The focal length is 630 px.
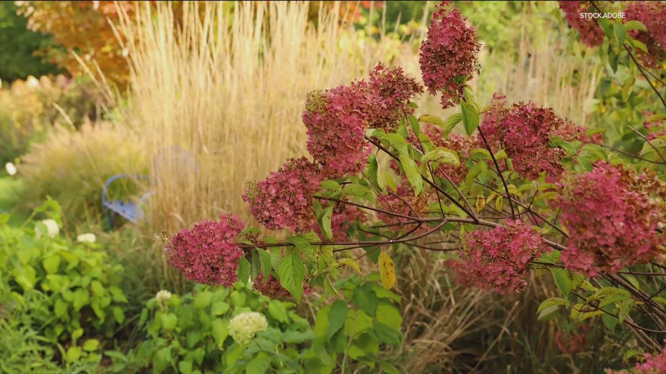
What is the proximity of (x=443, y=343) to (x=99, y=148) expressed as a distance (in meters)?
3.40

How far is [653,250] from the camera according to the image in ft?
2.84

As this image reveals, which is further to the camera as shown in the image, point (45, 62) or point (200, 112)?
point (45, 62)

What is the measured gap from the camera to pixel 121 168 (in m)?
4.76

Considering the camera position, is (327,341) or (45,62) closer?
(327,341)

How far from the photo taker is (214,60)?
343 cm

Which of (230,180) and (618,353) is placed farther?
(230,180)

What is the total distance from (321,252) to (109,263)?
2.29 m

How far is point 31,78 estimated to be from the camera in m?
8.87

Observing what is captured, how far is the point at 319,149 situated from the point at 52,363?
1.89 m

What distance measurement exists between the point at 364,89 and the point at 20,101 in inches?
326

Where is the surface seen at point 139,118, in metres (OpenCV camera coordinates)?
(-1.21, -0.43, 3.94)

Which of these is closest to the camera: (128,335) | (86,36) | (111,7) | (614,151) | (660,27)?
(660,27)

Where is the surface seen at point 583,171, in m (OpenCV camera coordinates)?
(0.56, -0.04, 1.41)

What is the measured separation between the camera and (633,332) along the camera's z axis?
6.63 ft

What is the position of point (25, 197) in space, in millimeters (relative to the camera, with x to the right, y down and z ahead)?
(-2438, 87, 4992)

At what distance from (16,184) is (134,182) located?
149 centimetres

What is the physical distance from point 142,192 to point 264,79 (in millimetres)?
1218

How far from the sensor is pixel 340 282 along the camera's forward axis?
6.77ft

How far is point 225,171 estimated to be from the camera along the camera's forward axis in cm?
316

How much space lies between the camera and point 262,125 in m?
3.12

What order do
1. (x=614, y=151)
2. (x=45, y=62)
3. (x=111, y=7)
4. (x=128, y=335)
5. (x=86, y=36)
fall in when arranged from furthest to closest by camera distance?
(x=45, y=62), (x=86, y=36), (x=111, y=7), (x=128, y=335), (x=614, y=151)

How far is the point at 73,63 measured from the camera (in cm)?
696
